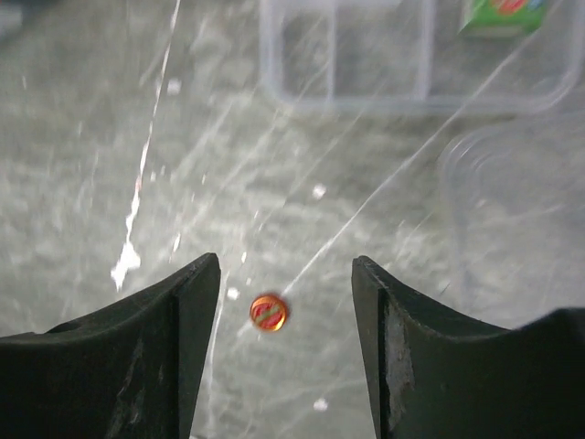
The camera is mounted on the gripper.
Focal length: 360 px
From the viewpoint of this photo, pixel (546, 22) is 18.9 cm away.
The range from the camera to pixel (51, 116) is 24.0 cm.
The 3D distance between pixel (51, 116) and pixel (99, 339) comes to 23.9 cm.
